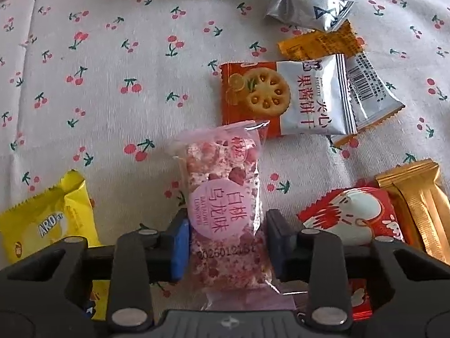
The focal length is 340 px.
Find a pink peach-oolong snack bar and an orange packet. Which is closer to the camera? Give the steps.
Pink peach-oolong snack bar: pixel (225, 203), depth ≈ 13.8 cm
Orange packet: pixel (320, 43), depth ≈ 19.8 cm
Comparison: 13.8 < 19.8
Closer to the camera: pink peach-oolong snack bar
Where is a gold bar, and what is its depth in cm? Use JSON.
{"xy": [422, 212], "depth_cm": 14.8}
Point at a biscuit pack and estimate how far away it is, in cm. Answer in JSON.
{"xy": [282, 98], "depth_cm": 18.0}
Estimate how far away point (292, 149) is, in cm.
18.2
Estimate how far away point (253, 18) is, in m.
0.23
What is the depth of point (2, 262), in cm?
15.6
